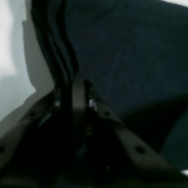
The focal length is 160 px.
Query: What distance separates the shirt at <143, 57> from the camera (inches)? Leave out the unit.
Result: 5.8
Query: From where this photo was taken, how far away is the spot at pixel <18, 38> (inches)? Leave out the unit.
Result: 4.4
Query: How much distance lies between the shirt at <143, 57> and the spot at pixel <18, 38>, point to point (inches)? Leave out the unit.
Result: 4.2
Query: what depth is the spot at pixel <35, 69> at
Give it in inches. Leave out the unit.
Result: 4.6
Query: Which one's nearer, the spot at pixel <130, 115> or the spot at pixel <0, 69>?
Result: spot at pixel <0, 69>
